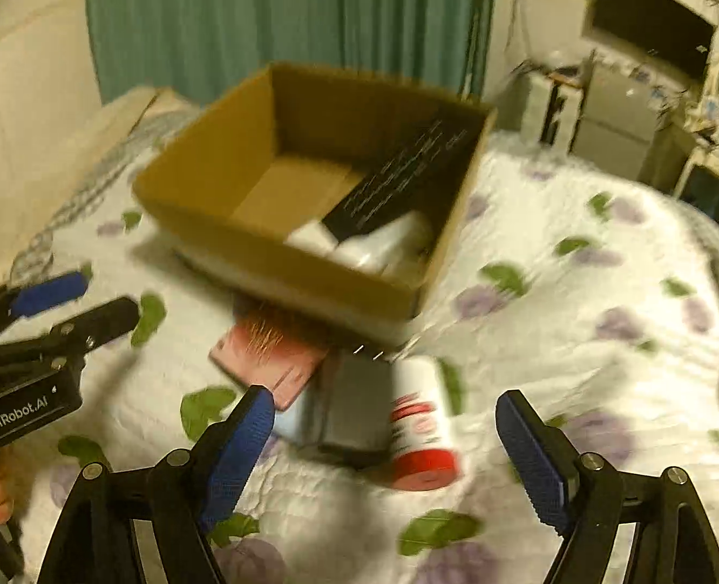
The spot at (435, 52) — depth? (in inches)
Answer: 61.4
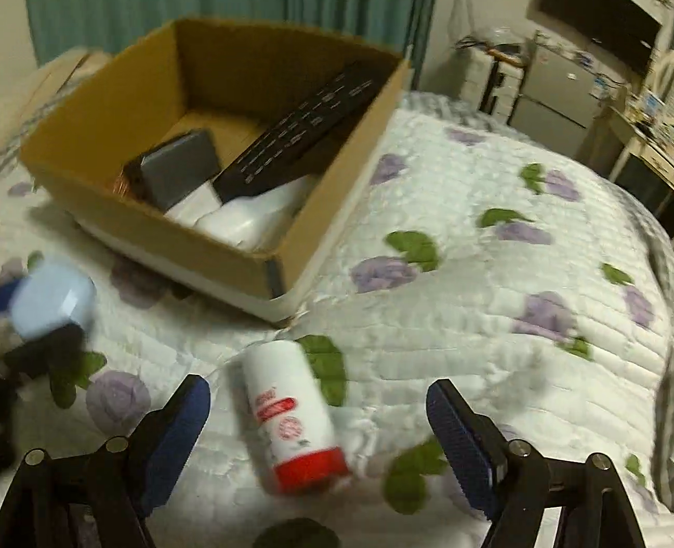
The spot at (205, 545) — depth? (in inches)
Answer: 3.9
